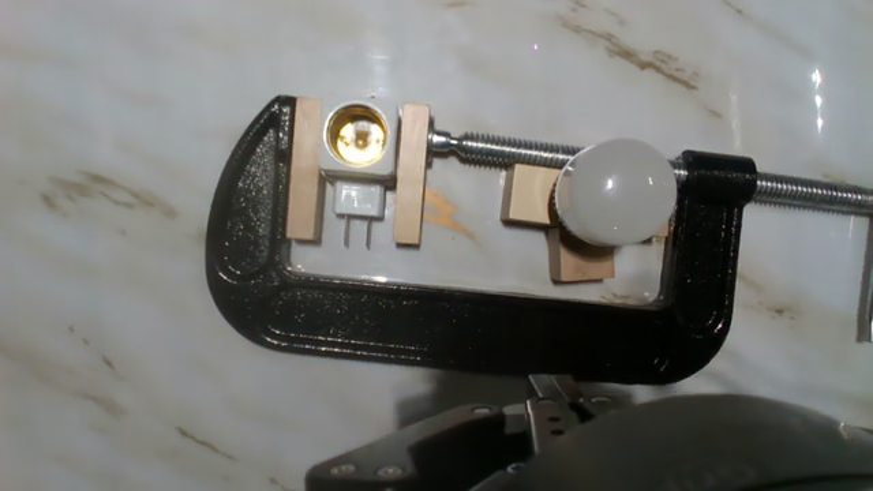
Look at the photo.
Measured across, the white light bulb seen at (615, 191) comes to 5 cm.
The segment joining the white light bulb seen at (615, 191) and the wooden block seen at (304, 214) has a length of 16 cm.
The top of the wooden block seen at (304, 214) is 3 cm above the tabletop.
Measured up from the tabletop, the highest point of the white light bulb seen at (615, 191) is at 9 cm.
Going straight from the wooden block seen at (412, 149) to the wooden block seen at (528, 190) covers 7 cm.
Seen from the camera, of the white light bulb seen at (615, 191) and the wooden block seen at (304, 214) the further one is the wooden block.
